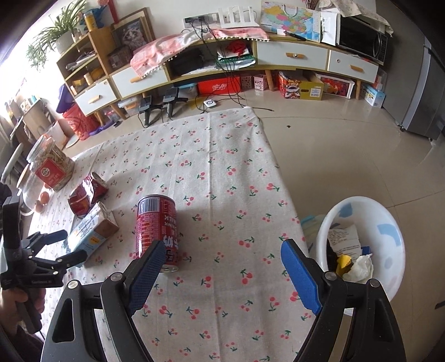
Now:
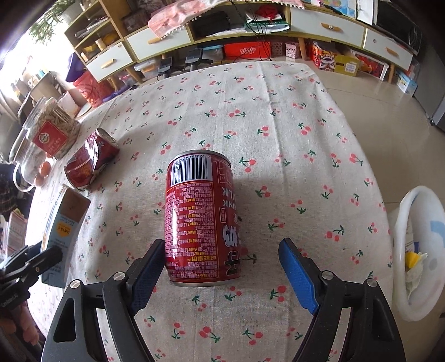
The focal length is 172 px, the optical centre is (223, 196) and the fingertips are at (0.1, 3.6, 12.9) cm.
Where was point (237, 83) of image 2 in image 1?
[190, 136]
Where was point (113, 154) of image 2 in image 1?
[103, 192]
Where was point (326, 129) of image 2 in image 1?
[250, 167]
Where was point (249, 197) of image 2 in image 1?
[188, 221]
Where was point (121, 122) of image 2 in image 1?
[108, 166]
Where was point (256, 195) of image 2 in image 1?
[192, 220]
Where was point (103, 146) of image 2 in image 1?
[97, 187]
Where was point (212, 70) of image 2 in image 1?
[173, 124]
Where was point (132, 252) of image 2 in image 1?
[118, 259]
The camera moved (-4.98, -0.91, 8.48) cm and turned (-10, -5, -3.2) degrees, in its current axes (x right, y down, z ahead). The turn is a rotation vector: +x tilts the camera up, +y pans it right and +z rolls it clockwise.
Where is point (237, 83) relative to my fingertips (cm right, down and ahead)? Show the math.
Match in image 1: (190, 136)
Lens distortion: too large to triangulate
Estimated depth ≈ 20.5 cm
Right of the camera ≈ 2.0 cm
Down from the camera ≈ -16.0 cm
Offset = (right, down, depth) - fingertips = (2.0, -16.0, 20.5) - (0.1, 3.6, 12.9) = (1.9, -19.6, 7.6) cm
Between the fingers? no
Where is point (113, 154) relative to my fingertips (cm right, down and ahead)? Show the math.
Match in image 1: (103, 192)
Lens distortion: too large to triangulate
Estimated depth ≈ 19.3 cm
Right of the camera ≈ -15.0 cm
Down from the camera ≈ -5.6 cm
Offset = (right, down, depth) - fingertips = (-15.0, -5.6, 19.3) - (0.1, 3.6, 12.9) = (-15.1, -9.2, 6.4) cm
Between the fingers? no
